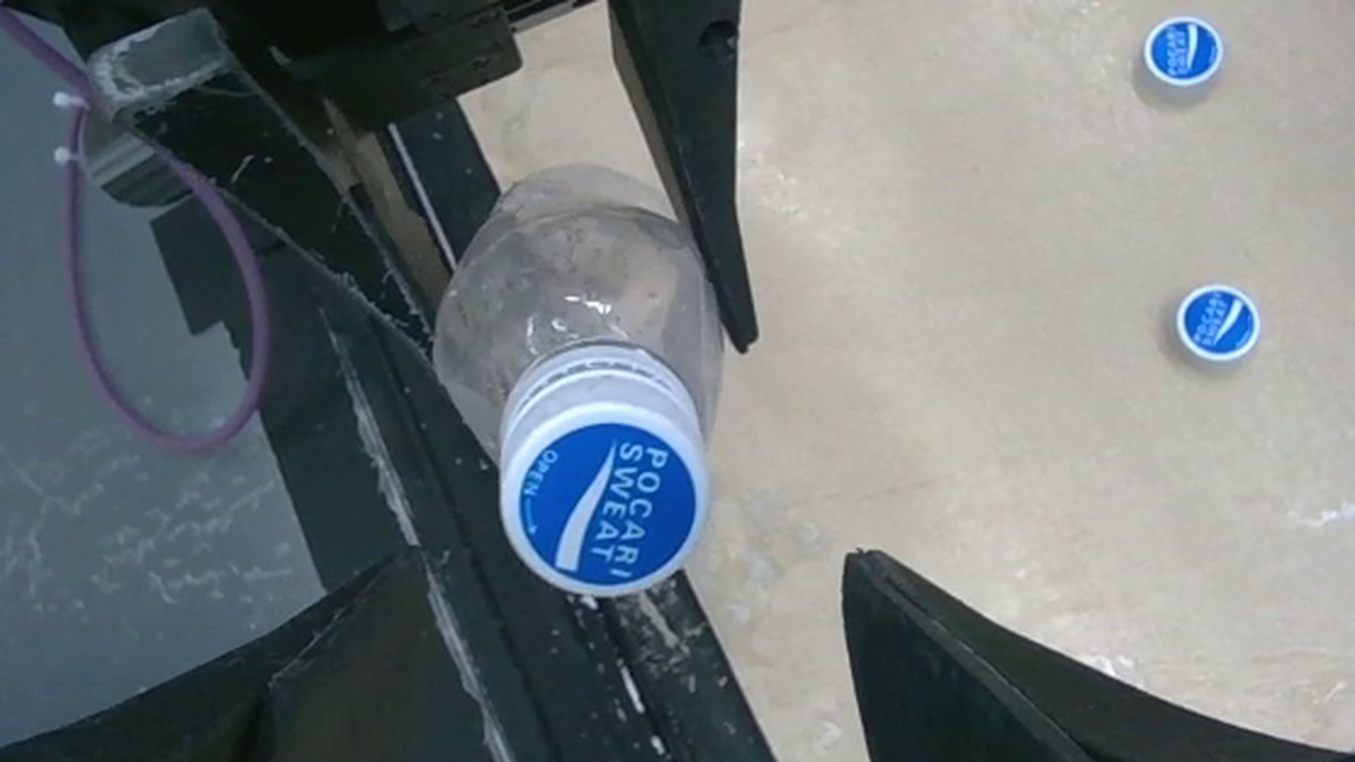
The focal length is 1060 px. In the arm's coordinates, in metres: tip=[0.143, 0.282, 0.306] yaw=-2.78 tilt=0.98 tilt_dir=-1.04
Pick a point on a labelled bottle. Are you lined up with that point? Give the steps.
Labelled bottle: at (577, 339)
Where the gripper would land if it went straight down: (637, 574)
Gap right in the image: about -0.014 m
Gap up in the image: about 0.039 m
Image right, in the arm's axes = (cos(yaw), sin(yaw)) = (cos(-2.78), sin(-2.78)) = (-0.935, -0.354)
Image up, in the arm's axes = (-sin(yaw), cos(yaw)) = (0.354, -0.935)
Move = gap right * image right + gap up * image up = -0.014 * (-0.935, -0.354) + 0.039 * (0.354, -0.935) = (0.027, -0.032) m
New position = tip + move = (0.143, 0.282) + (0.027, -0.032) = (0.170, 0.250) m
Distance to move = sqrt(0.027^2 + (-0.032)^2) = 0.042 m
Lined up (within 0.02 m)? 0.042 >= 0.02, so no
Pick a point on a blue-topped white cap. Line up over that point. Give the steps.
Blue-topped white cap: at (1215, 315)
Where the gripper would land if it went straight down: (637, 574)
Gap right in the image: about 0.158 m
Gap up in the image: about 0.092 m
Image right, in the arm's axes = (cos(yaw), sin(yaw)) = (cos(-2.78), sin(-2.78)) = (-0.935, -0.354)
Image up, in the arm's axes = (-sin(yaw), cos(yaw)) = (0.354, -0.935)
Move = gap right * image right + gap up * image up = 0.158 * (-0.935, -0.354) + 0.092 * (0.354, -0.935) = (-0.115, -0.142) m
New position = tip + move = (0.143, 0.282) + (-0.115, -0.142) = (0.028, 0.140) m
Distance to move = sqrt((-0.115)^2 + (-0.142)^2) = 0.183 m
Lined up already (within 0.02 m)? 0.183 >= 0.02, so no
